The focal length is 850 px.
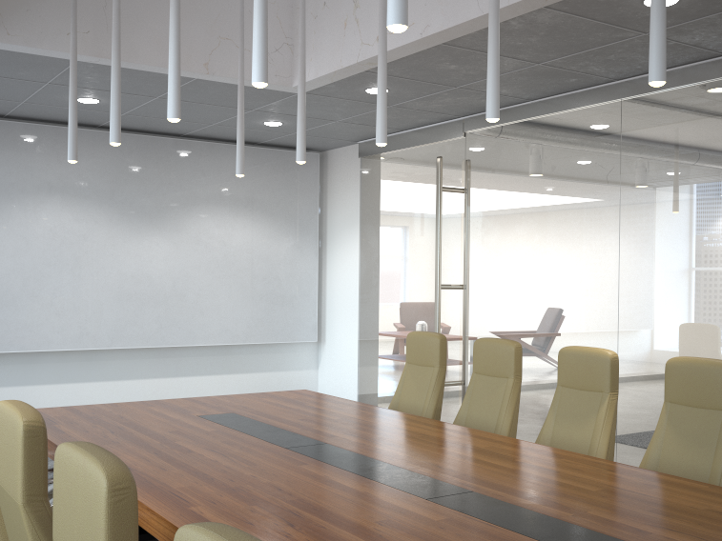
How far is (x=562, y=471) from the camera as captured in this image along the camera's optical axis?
159 inches

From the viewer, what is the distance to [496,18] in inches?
171

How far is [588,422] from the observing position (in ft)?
16.6

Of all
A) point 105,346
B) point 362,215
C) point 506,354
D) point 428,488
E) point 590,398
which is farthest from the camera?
point 362,215

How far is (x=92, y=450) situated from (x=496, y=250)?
680 centimetres

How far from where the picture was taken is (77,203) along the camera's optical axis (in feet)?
30.8

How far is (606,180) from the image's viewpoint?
7.29m

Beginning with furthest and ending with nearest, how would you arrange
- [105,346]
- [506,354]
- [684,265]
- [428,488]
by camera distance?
[105,346]
[684,265]
[506,354]
[428,488]

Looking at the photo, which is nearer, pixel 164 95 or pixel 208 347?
pixel 164 95

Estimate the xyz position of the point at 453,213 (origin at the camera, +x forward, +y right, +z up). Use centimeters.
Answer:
(898, 98, 60)

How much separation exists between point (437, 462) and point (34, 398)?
6504 millimetres

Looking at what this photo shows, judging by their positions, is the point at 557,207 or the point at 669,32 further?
the point at 557,207

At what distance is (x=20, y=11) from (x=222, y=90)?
1.93m

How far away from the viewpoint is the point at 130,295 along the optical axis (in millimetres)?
9702

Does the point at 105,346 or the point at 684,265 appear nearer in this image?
the point at 684,265

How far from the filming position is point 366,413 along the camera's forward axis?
5.69 m

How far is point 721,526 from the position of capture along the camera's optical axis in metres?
3.16

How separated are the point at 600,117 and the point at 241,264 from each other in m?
4.89

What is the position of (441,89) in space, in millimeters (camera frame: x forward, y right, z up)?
(7539, 711, 1611)

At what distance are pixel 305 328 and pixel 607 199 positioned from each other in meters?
4.86

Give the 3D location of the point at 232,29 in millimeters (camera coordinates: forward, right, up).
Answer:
(7157, -1085, 2036)

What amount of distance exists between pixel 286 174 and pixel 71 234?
9.28 ft

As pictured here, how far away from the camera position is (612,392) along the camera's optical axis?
501 cm
